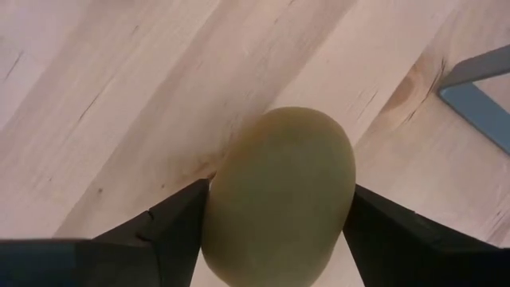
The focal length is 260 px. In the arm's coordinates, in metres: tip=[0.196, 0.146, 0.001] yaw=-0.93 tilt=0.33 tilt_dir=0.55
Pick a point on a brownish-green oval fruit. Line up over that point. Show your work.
Brownish-green oval fruit: at (278, 191)
Spot straight below the gripper: (277, 189)
Error right in the picture ≈ -0.004 m
Error up in the picture ≈ 0.005 m
Picture right, in the arm's axes = (cos(yaw), sin(yaw)) = (cos(-0.93), sin(-0.93)) = (0.598, -0.802)
Picture up, in the arm's axes = (-sin(yaw), cos(yaw)) = (0.802, 0.598)
Move = error right * picture right + error up * picture up = -0.004 * (0.598, -0.802) + 0.005 * (0.802, 0.598) = (0.002, 0.006) m
Goal = tip + move = (0.196, 0.146) + (0.002, 0.006) = (0.198, 0.152) m
Length of the move = sqrt(0.002^2 + 0.006^2) = 0.006 m
Lined up before moving (within 0.02 m)? 0.006 < 0.02, so yes
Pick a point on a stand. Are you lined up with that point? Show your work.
Stand: at (478, 91)
Spot straight below the gripper: (277, 189)
Error right in the picture ≈ 0.100 m
Error up in the picture ≈ 0.045 m
Picture right, in the arm's axes = (cos(yaw), sin(yaw)) = (cos(-0.93), sin(-0.93)) = (0.598, -0.802)
Picture up, in the arm's axes = (-sin(yaw), cos(yaw)) = (0.802, 0.598)
Move = error right * picture right + error up * picture up = 0.100 * (0.598, -0.802) + 0.045 * (0.802, 0.598) = (0.096, -0.053) m
Goal = tip + move = (0.196, 0.146) + (0.096, -0.053) = (0.292, 0.093) m
Length of the move = sqrt(0.096^2 + (-0.053)^2) = 0.110 m
Lined up (within 0.02 m)? 0.110 >= 0.02, so no
